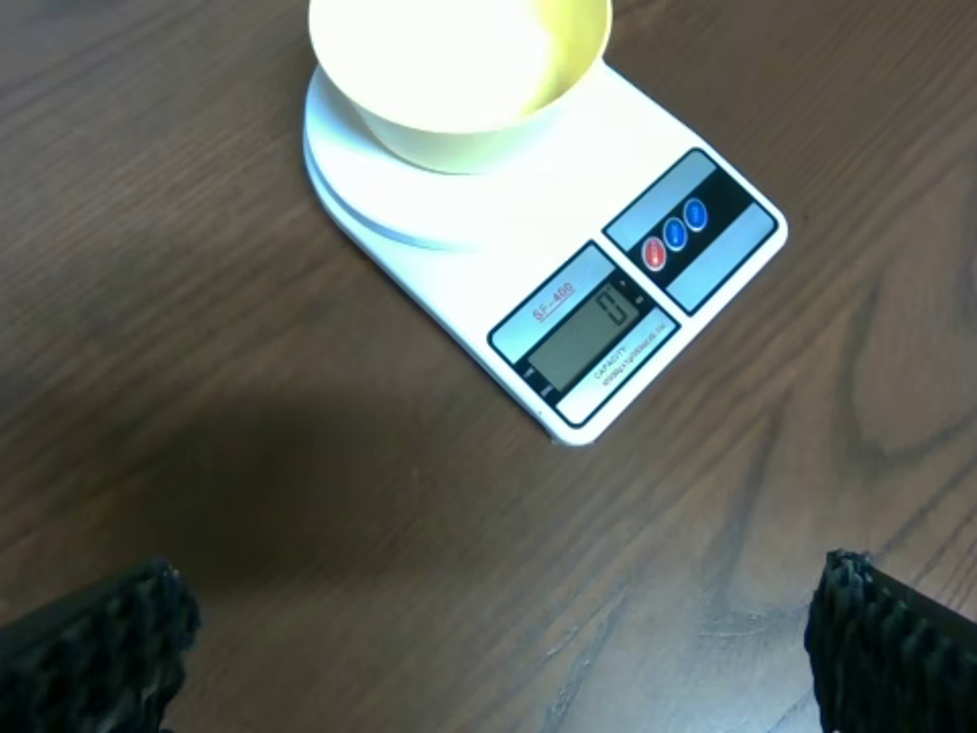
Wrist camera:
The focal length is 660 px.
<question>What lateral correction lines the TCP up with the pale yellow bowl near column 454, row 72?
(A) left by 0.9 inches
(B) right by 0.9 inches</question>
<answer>(A) left by 0.9 inches</answer>
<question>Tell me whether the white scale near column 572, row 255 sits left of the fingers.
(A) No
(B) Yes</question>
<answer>(A) No</answer>
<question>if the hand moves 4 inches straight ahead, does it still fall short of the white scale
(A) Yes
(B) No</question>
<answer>(A) Yes</answer>
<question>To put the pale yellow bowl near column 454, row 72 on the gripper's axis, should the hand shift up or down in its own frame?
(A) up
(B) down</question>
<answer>(A) up</answer>
